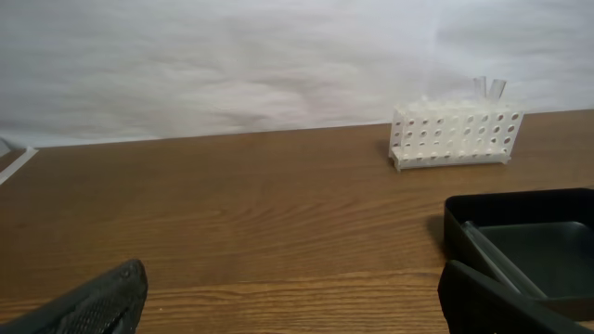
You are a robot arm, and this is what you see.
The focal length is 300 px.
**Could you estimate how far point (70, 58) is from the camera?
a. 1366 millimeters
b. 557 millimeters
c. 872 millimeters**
b

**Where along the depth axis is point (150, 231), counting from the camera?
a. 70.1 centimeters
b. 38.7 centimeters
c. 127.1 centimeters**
b

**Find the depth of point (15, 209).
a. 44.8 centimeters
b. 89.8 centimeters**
a

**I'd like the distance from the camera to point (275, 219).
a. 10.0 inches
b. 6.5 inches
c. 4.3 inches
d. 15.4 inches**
d

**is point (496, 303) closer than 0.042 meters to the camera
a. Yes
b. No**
b

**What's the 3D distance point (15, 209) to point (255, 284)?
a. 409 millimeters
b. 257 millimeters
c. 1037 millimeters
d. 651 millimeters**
a

